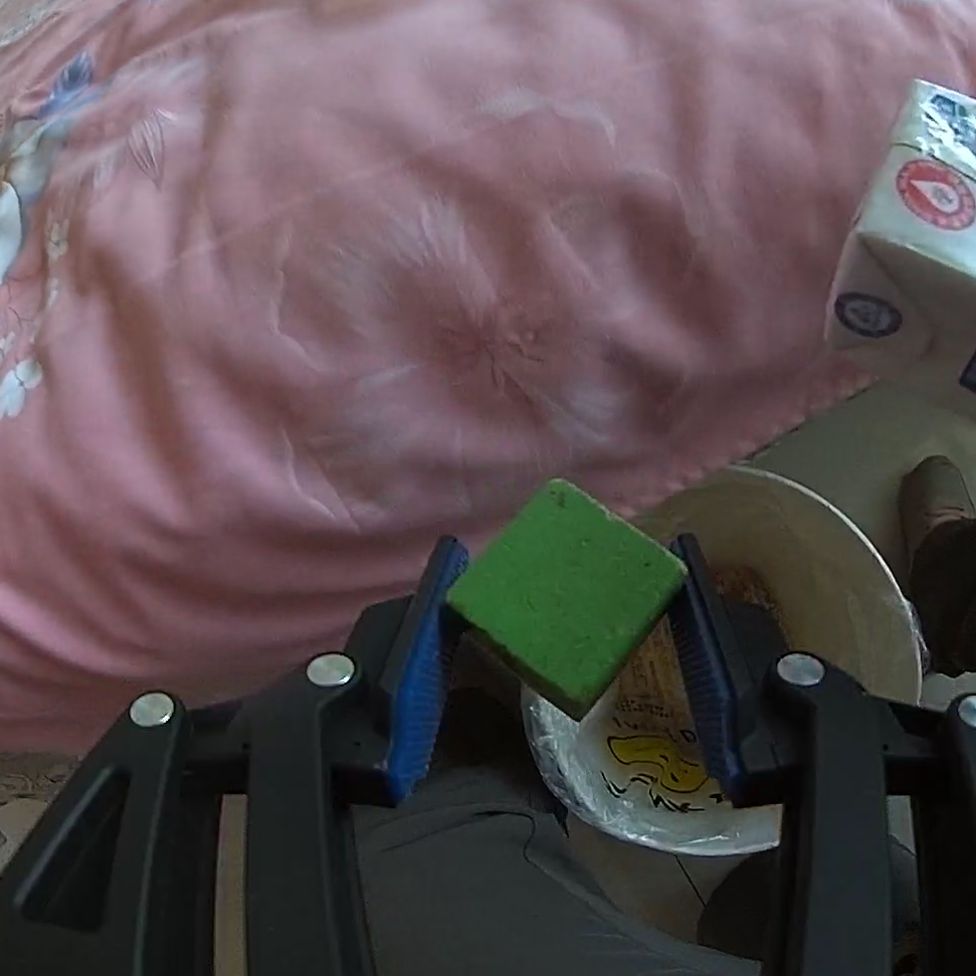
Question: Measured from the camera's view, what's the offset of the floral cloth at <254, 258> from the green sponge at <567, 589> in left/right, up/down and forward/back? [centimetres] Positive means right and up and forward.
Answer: -10.1, 7.6, 8.0

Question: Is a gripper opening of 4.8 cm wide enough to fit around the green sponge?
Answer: yep

